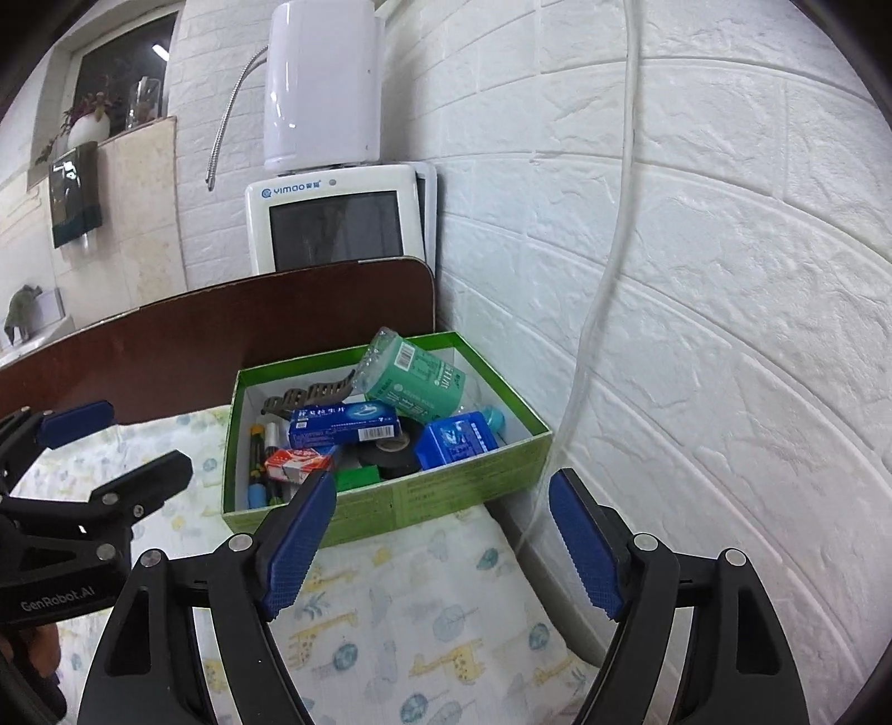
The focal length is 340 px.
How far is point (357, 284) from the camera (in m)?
0.371
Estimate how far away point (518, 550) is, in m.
0.367
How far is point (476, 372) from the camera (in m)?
0.405
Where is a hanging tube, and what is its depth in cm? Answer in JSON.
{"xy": [603, 290], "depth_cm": 20.5}
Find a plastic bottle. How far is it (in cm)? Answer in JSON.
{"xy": [415, 371], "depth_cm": 30.5}
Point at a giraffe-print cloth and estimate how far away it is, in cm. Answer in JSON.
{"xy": [425, 629], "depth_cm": 20.1}
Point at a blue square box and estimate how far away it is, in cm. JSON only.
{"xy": [454, 443], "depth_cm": 28.2}
